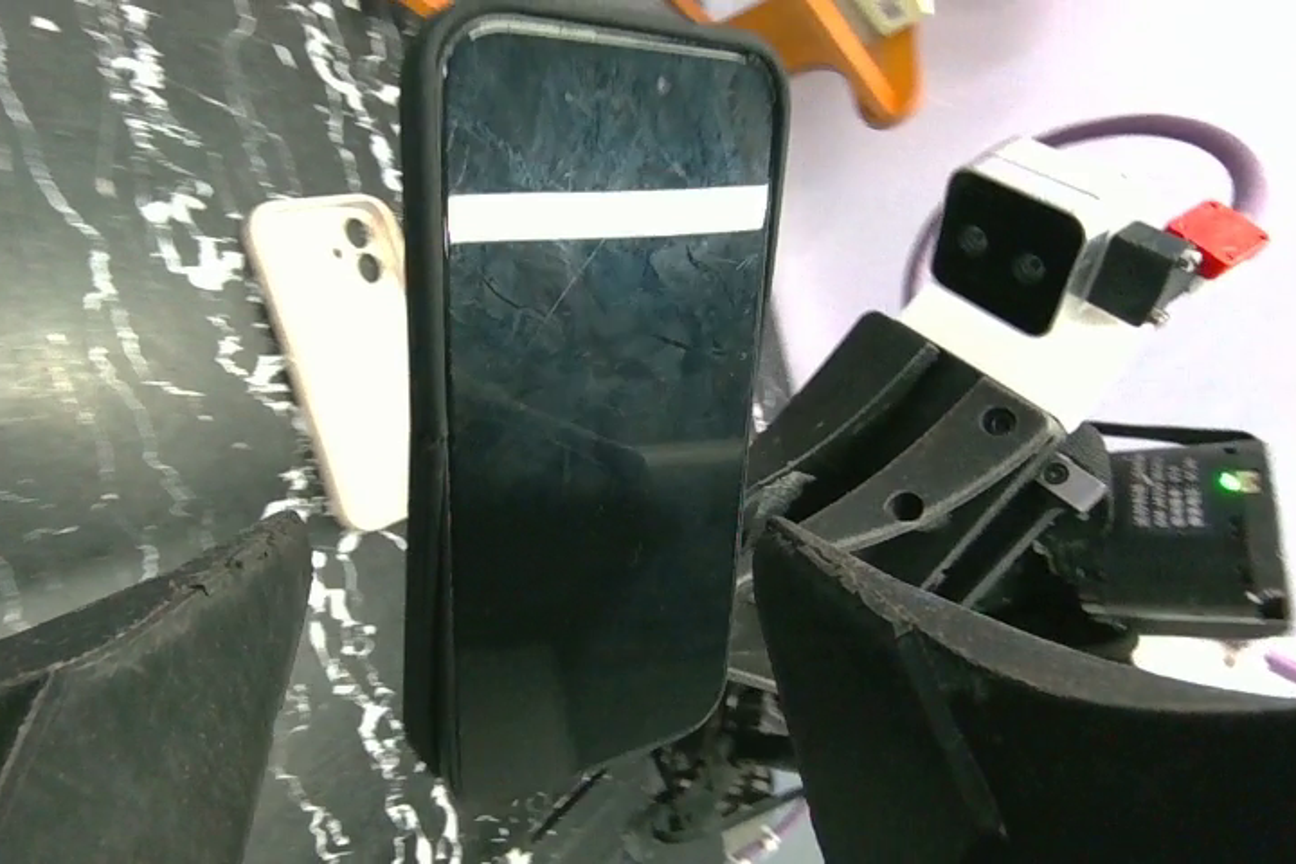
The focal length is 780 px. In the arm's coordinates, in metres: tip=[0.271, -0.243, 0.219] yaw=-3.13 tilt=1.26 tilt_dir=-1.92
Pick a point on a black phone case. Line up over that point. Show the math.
Black phone case: pixel (423, 450)
Spot straight below the gripper: (529, 531)
Offset right in the picture ≈ -0.027 m
Offset up in the picture ≈ 0.011 m
Picture right, in the arm's axes = (cos(yaw), sin(yaw)) = (cos(-3.13), sin(-3.13)) = (-1.000, -0.012)
Picture up, in the arm's axes = (-sin(yaw), cos(yaw)) = (0.012, -1.000)
Move = offset right · picture right + offset up · picture up = -0.027 · (-1.000, -0.012) + 0.011 · (0.012, -1.000) = (0.027, -0.011) m
Target = tip + move = (0.271, -0.243) + (0.027, -0.011) = (0.298, -0.254) m
Length of the move = √(0.027² + (-0.011)²) = 0.029 m
Lined up already (within 0.02 m)? 0.029 ≥ 0.02, so no
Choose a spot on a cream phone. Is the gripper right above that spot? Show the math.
Cream phone: pixel (333, 378)
Spot straight below the gripper: (529, 531)
Offset right in the picture ≈ 0.079 m (measured in the arm's xy plane; from this camera angle, the point appears left of the landing spot)
Offset up in the picture ≈ 0.088 m
Picture right, in the arm's axes = (cos(yaw), sin(yaw)) = (cos(-3.13), sin(-3.13)) = (-1.000, -0.012)
Picture up, in the arm's axes = (-sin(yaw), cos(yaw)) = (0.012, -1.000)
Move = offset right · picture right + offset up · picture up = 0.079 · (-1.000, -0.012) + 0.088 · (0.012, -1.000) = (-0.078, -0.089) m
Target = tip + move = (0.271, -0.243) + (-0.078, -0.089) = (0.193, -0.332) m
Length of the move = √((-0.078)² + (-0.089)²) = 0.118 m
Lined up (within 0.02 m)? 0.118 ≥ 0.02, so no
